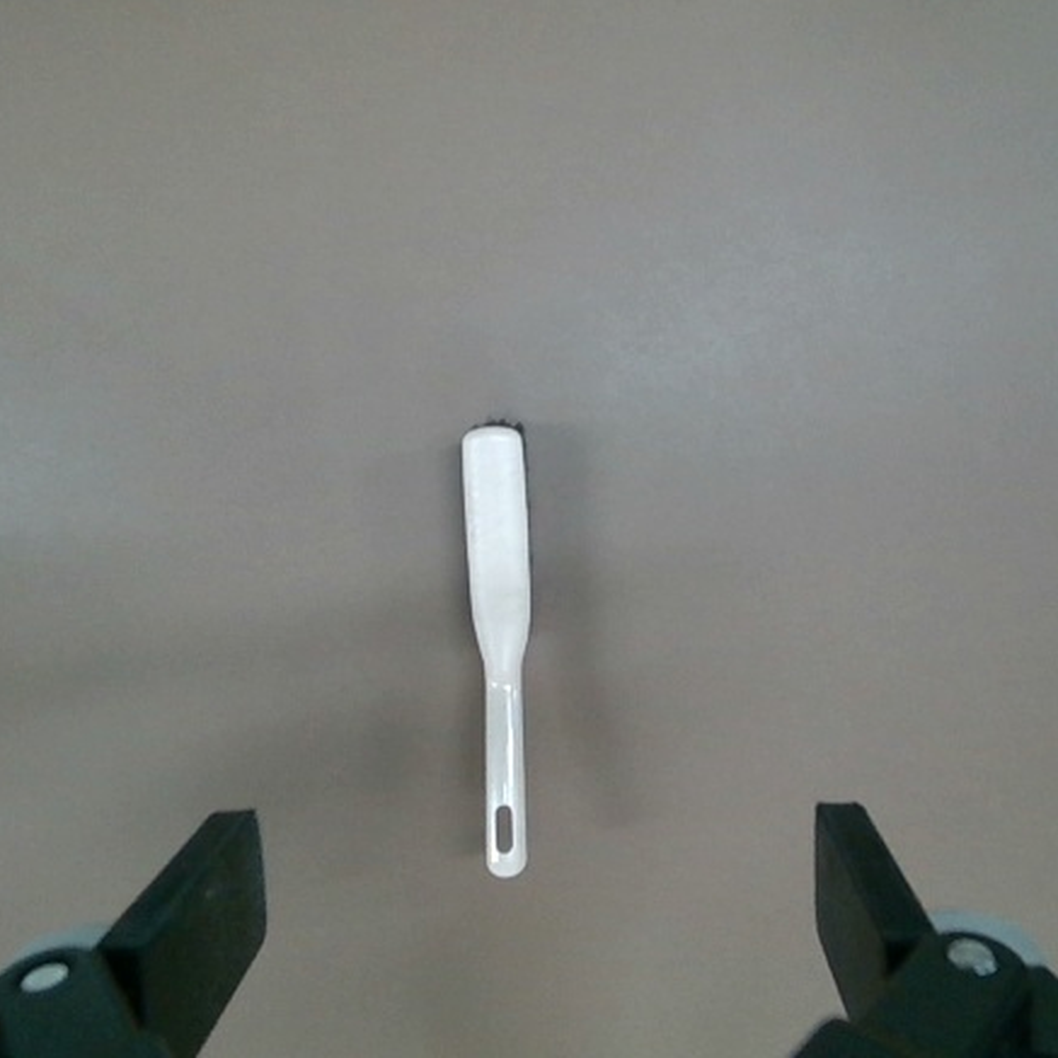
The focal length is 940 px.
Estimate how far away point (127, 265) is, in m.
0.625
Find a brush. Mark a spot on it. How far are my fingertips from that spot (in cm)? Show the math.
Where the fingertips would meet: pixel (540, 821), depth ~ 16.4 cm
Brush: pixel (499, 623), depth ~ 57.8 cm
Ahead = object depth - fingertip depth = 57.8 - 16.4 = 41.4 cm
Right of the fingertips ~ -5.2 cm
Down from the fingertips ~ 2.8 cm
Total distance = sqrt(ahead**2 + right**2 + down**2) = sqrt(41.4**2 + (-5.2)**2 + 2.8**2) = 41.8 cm
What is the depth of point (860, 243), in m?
0.625
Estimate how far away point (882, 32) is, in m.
0.618
